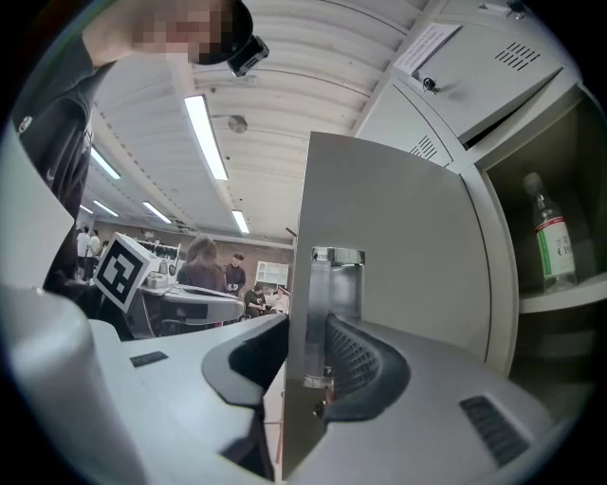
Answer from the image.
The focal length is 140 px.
depth check: the point at <264, 172> beyond the point at <321, 357>?
a. Yes
b. No
Answer:
a.
Looking at this photo, what's the depth of the point at <317, 274>?
a. 0.22 meters
b. 0.11 meters
Answer:
b.
Quick one: depth of the point at <201, 188>?
a. 2.55 meters
b. 0.47 meters
c. 1.45 meters
d. 0.82 meters
Answer:
a.
Estimate how far from the lens the point at <295, 123> is.
a. 2.60 meters
b. 0.78 meters
c. 1.42 meters
Answer:
c.
Depth estimate for the point at <201, 224>, please.
a. 4.14 meters
b. 8.84 meters
c. 1.94 meters
Answer:
a.
please estimate depth for the point at <291, 190>
a. 4.71 meters
b. 1.43 meters
c. 0.79 meters
d. 2.60 meters
Answer:
d.
